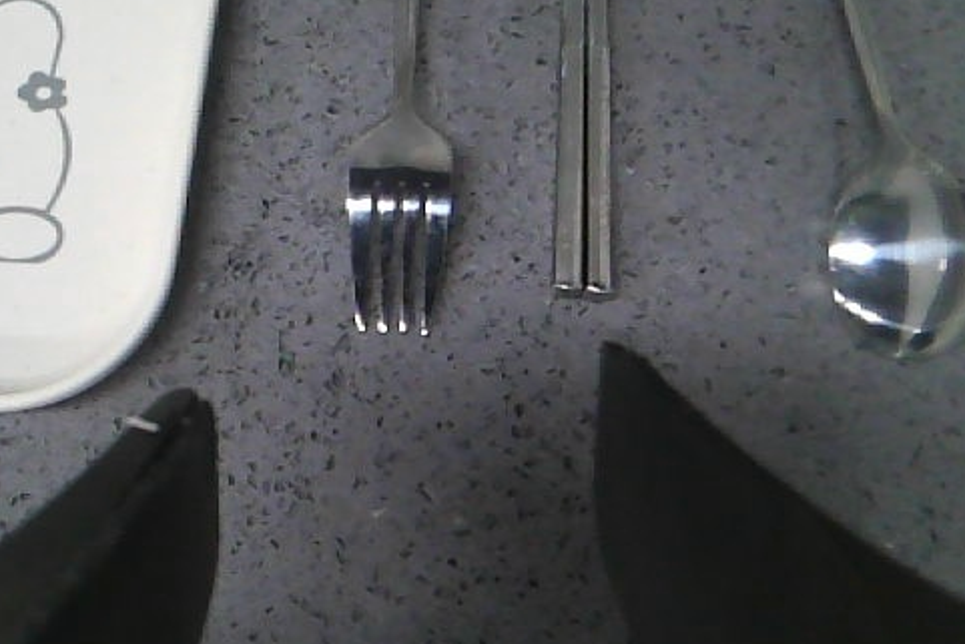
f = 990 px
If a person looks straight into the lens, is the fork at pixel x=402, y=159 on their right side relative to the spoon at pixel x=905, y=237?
yes
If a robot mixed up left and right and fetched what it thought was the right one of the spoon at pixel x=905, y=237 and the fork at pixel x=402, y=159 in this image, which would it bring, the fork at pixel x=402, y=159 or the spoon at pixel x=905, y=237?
the fork
